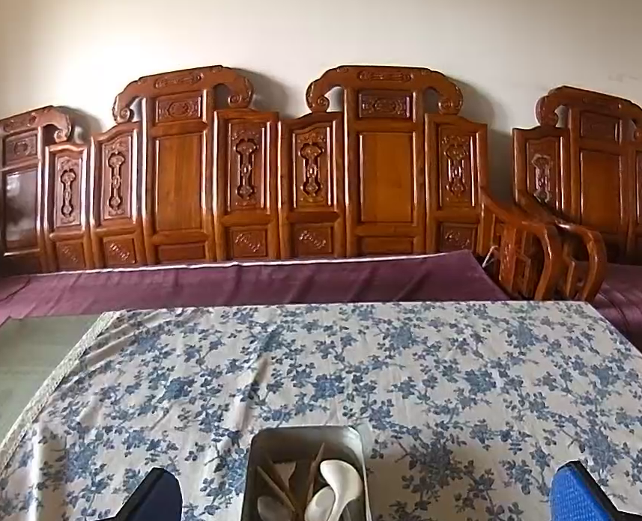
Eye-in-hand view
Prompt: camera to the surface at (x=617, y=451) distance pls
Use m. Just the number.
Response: 0.47

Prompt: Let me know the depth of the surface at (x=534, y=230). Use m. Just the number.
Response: 1.04

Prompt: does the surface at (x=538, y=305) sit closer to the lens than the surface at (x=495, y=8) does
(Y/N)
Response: Y.

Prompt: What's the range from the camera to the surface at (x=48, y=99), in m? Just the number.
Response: 1.54

